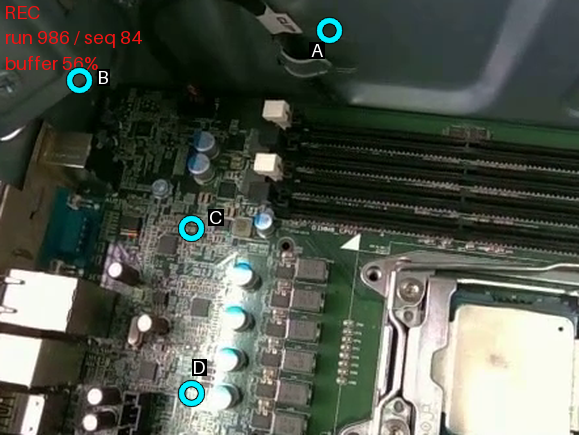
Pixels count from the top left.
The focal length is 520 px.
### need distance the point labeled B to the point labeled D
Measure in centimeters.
roughly 10.5 cm

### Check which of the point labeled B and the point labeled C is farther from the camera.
the point labeled C

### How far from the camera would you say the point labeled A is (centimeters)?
roughly 16.7 cm

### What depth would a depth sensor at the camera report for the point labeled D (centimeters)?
roughly 17.5 cm

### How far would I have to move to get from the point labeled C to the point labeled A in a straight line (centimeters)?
roughly 8.3 cm

